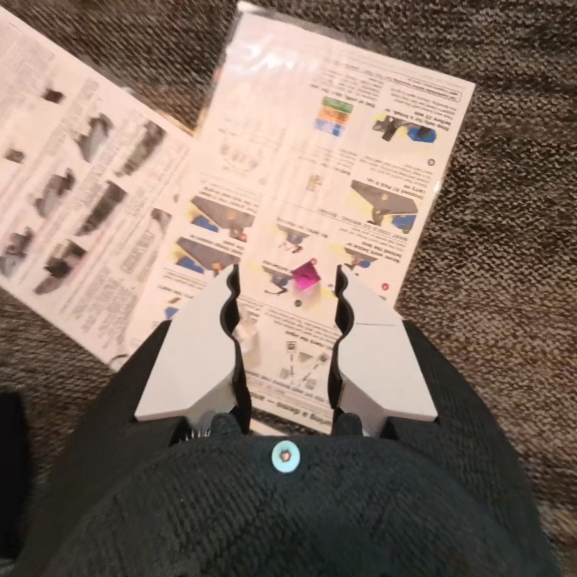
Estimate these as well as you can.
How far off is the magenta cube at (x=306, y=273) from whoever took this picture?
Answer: Roughly 26.0 cm.
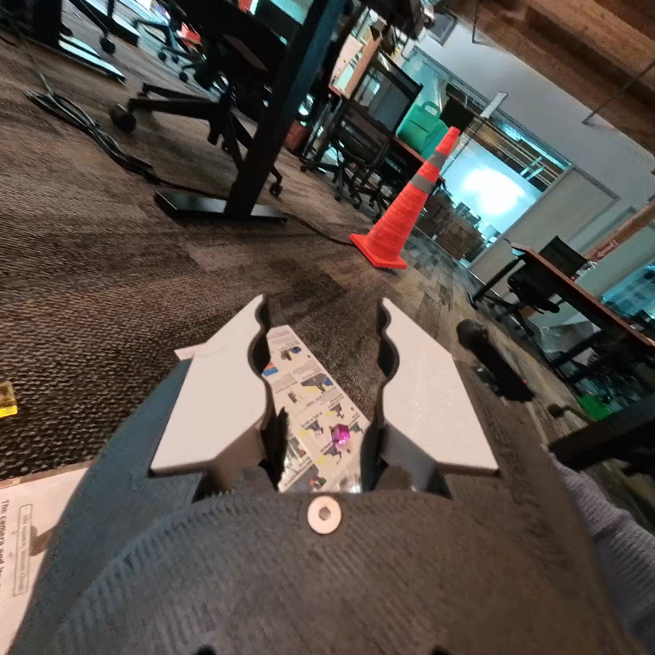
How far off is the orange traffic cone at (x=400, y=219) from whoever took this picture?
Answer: Roughly 149.7 cm.
